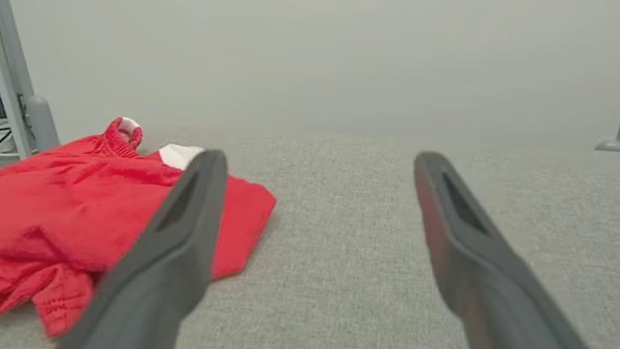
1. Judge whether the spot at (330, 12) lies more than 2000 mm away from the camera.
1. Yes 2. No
2.
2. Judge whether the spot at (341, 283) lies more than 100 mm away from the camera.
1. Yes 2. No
1.
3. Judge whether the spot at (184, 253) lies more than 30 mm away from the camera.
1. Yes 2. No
1.
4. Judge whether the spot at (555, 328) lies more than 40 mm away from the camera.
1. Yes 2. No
1.
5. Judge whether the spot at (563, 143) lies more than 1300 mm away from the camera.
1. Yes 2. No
2.
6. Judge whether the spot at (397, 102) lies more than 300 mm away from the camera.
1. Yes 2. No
1.
